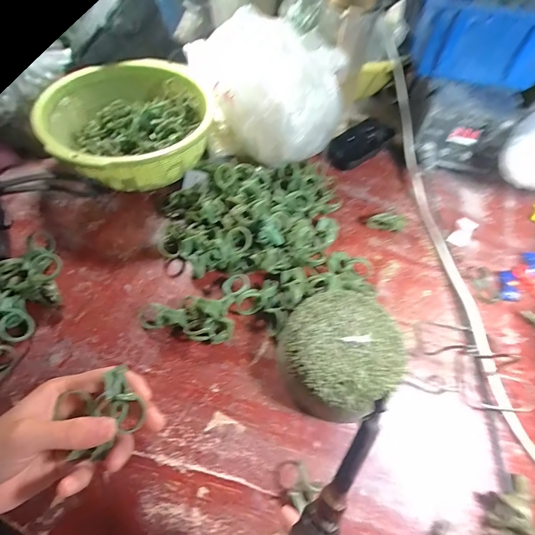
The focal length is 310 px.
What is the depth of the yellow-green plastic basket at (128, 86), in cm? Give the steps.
Opposite edges: (30, 122), (213, 122)
Real size ≈ 22.6 cm
Size in pixels = 213 − 30 = 183 px
Distance from the camera = focal length × real size ÷ size in pixels = 310 × 22.6 ÷ 183 = 38.3 cm
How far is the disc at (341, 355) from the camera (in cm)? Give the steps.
Opposite edges: (339, 289), (339, 423)
Real size ≈ 11.8 cm
Size in pixels = 423 − 289 = 134 px
Distance from the camera = focal length × real size ÷ size in pixels = 310 × 11.8 ÷ 134 = 27.3 cm
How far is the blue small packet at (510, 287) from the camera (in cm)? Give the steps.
Opposite edges: (509, 269), (509, 301)
Real size ≈ 3.5 cm
Size in pixels = 301 − 269 = 32 px
Distance from the camera = focal length × real size ÷ size in pixels = 310 × 3.5 ÷ 32 = 33.9 cm
